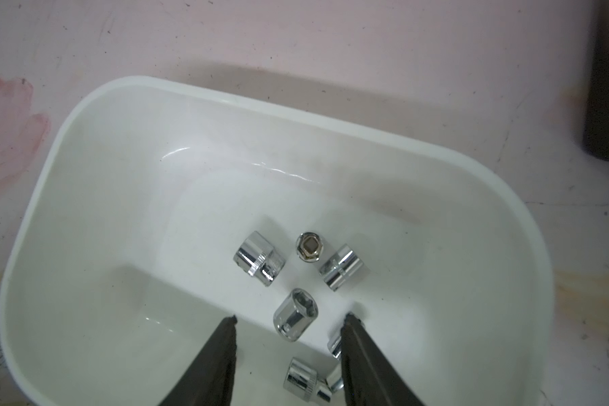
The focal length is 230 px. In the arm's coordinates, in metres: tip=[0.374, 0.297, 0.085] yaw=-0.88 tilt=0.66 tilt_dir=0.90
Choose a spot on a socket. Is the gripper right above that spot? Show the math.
Socket: at (295, 327)
Spot straight below the gripper: (301, 297)
Gap right in the image ~ -0.003 m
Gap up in the image ~ -0.017 m
Image right, in the arm's axes = (cos(yaw), sin(yaw)) = (cos(-0.88), sin(-0.88)) = (0.637, -0.771)
Image up, in the arm's axes = (-sin(yaw), cos(yaw)) = (0.771, 0.637)
Move = gap right * image right + gap up * image up = -0.003 * (0.637, -0.771) + (-0.017) * (0.771, 0.637) = (-0.015, -0.009) m
Goal = tip + move = (0.374, 0.297) + (-0.015, -0.009) = (0.359, 0.288) m
Distance to move = sqrt((-0.015)**2 + (-0.009)**2) = 0.017 m
Lined up (within 0.02 m)? 0.017 < 0.02, so yes
